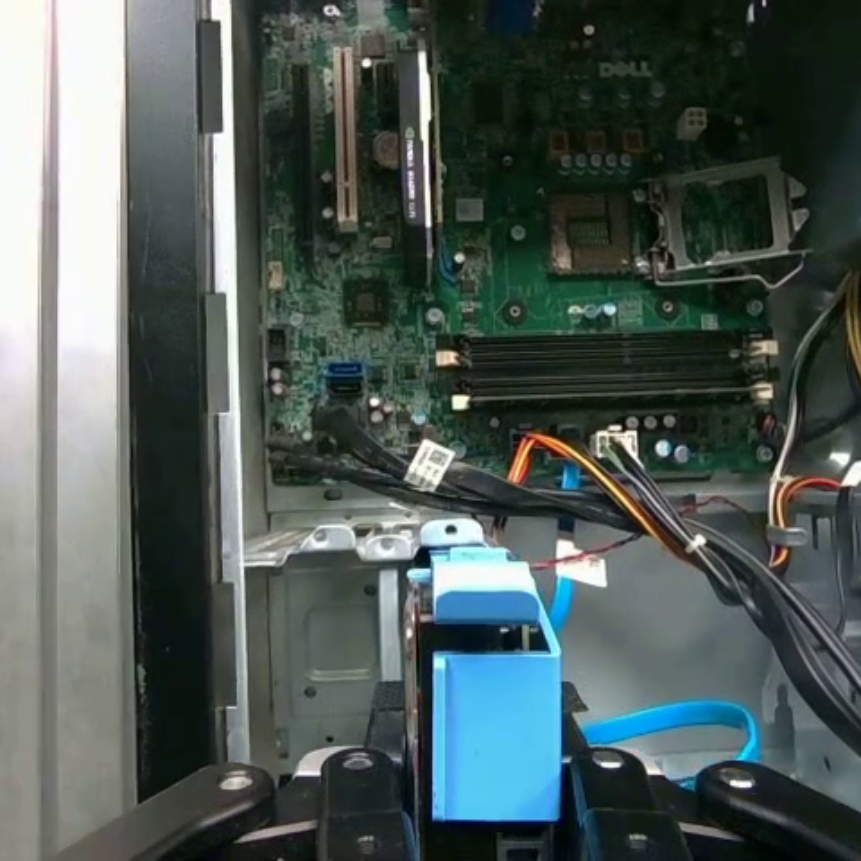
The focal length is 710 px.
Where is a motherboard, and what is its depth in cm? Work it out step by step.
Location: (533, 216)
Opposite edges: (266, 239), (790, 239)
Apparent size = 790 - 266 = 524 px
Actual size ≈ 24.8 cm
Depth = focal length · actual size / apparent size = 710 · 24.8 / 524 = 33.6 cm
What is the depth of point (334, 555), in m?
0.203
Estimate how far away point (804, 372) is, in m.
0.346
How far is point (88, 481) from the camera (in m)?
0.357
